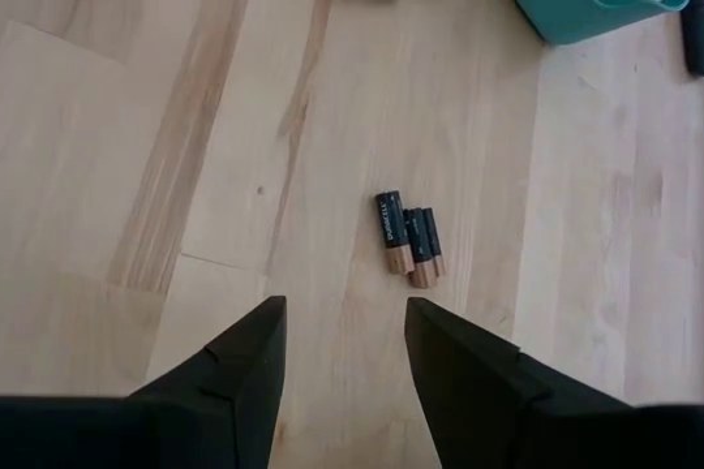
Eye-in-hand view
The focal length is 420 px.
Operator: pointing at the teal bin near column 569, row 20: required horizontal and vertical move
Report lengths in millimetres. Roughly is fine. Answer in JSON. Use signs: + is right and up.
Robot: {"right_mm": 181, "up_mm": 98}
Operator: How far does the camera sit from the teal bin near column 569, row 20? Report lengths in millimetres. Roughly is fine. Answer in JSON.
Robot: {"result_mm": 309}
